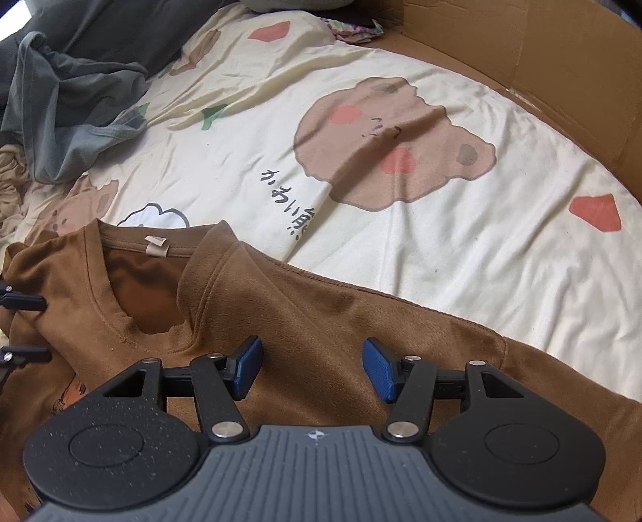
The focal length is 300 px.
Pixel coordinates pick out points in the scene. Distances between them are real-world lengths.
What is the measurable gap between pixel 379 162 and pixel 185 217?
0.627 ft

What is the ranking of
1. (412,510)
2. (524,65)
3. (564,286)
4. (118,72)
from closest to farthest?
(412,510) → (564,286) → (524,65) → (118,72)

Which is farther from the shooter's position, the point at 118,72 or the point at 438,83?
the point at 118,72

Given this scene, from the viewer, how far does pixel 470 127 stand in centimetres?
26.8

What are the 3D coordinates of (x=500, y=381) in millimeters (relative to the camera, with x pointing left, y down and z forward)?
(-54, 32, 72)

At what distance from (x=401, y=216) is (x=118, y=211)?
12.39 inches

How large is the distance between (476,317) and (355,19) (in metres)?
0.606

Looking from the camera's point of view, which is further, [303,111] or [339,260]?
[303,111]

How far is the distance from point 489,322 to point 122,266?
0.266 metres

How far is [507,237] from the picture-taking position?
0.668 ft

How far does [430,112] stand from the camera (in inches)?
10.98

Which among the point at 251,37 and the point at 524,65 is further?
the point at 251,37

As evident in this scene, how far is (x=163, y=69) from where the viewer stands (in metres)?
0.499

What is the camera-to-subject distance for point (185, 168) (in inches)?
12.10

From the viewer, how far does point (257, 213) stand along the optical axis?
0.251 m

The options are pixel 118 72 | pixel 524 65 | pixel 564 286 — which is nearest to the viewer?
pixel 564 286

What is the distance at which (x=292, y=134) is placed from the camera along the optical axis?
11.73 inches

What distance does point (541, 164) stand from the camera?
0.771ft

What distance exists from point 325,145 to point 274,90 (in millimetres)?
162

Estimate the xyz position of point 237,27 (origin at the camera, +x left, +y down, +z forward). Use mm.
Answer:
(157, -486, 426)

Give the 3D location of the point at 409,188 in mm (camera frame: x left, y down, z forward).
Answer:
(-79, -72, 239)

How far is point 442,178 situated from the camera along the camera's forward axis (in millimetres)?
240

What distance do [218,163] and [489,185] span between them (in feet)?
0.900
